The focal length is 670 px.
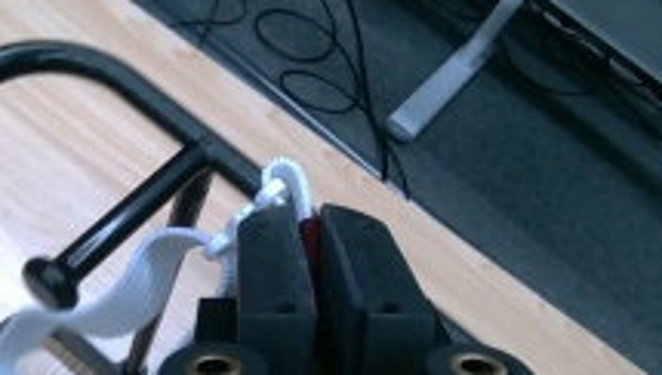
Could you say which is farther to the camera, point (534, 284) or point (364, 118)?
point (364, 118)

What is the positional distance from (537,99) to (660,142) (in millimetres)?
372

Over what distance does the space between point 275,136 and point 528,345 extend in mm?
200

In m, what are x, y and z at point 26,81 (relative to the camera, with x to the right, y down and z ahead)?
(-0.180, -0.063, 0.381)

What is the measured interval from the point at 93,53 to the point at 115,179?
220mm

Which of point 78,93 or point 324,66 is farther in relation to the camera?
point 324,66

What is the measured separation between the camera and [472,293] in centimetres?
41.6

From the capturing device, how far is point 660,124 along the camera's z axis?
1.929 m

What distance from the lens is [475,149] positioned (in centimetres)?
156.7

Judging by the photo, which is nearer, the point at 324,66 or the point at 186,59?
the point at 186,59

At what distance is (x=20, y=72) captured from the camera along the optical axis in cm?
14.9

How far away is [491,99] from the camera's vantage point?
1.701 meters

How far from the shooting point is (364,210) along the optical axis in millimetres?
424

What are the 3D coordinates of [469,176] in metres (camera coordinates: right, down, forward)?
(0.294, -0.021, 1.504)

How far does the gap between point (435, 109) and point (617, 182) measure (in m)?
0.508

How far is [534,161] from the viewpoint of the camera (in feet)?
5.321

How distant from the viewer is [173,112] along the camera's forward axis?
0.513 ft

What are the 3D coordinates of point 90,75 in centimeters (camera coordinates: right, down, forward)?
(-5.8, -2.7, 15.7)

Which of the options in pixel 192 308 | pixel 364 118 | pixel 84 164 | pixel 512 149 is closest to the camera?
pixel 192 308

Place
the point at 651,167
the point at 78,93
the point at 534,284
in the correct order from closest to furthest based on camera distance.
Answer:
the point at 78,93 → the point at 534,284 → the point at 651,167

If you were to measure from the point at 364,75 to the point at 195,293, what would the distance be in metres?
1.281

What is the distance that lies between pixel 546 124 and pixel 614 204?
0.822ft

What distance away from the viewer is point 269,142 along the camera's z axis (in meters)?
0.427
